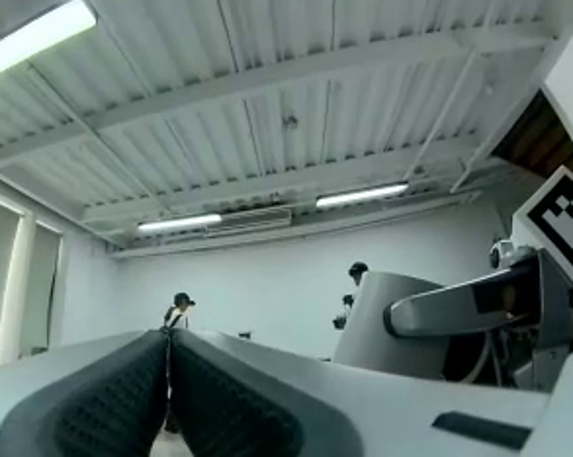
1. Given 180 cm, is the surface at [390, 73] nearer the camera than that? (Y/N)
N
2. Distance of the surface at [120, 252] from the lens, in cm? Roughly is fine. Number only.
479
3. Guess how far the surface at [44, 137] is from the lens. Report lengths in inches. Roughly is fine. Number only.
83
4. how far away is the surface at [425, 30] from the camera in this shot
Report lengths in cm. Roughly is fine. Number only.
228
